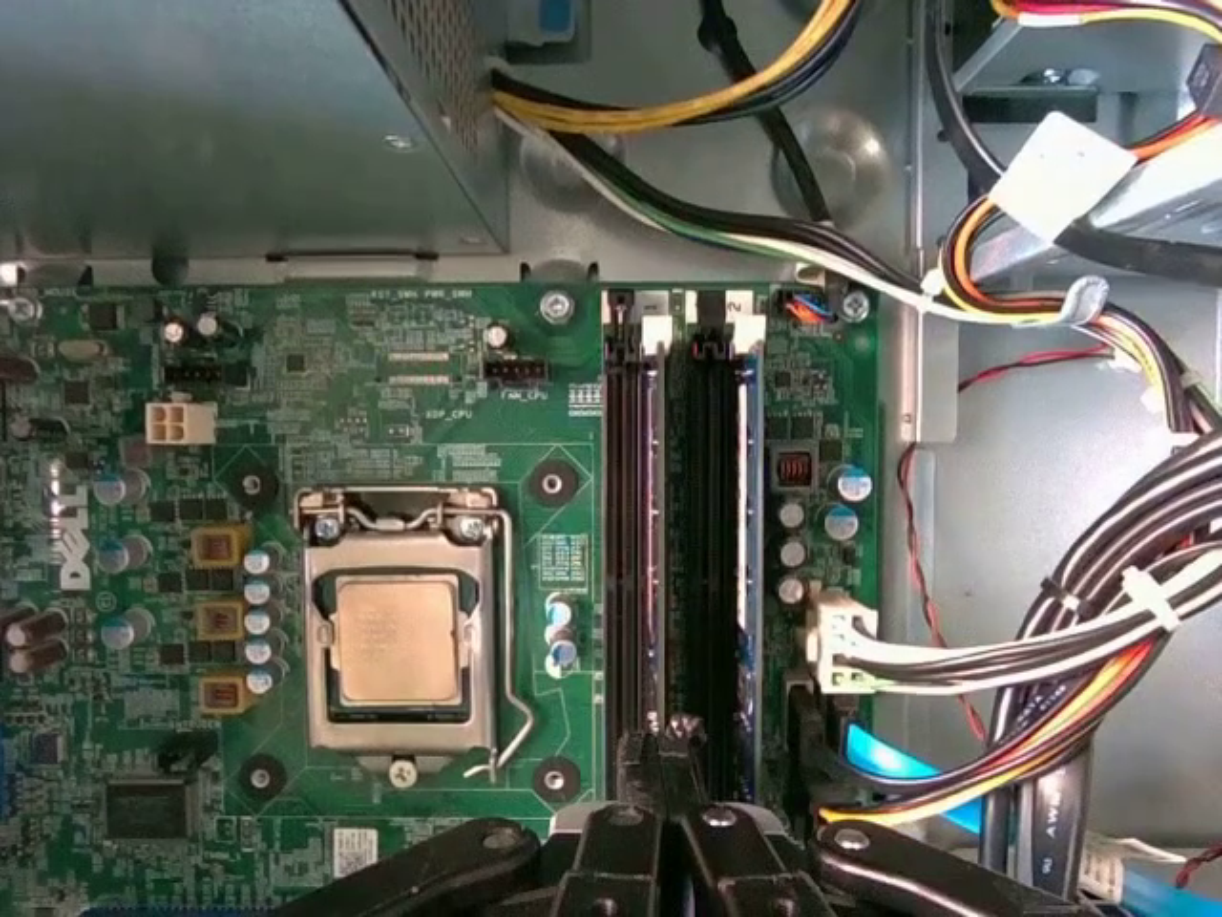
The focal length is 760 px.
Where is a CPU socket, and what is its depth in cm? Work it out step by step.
Location: (409, 577)
Edge pixels: (403, 488), (403, 753)
Apparent span = 753 - 488 = 265 px
Physical span ≈ 6.7 cm
Depth = focal length · physical span / apparent span = 760 · 6.7 / 265 = 19.2 cm
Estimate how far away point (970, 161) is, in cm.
12.7
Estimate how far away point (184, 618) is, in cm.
19.2
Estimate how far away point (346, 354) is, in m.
0.189
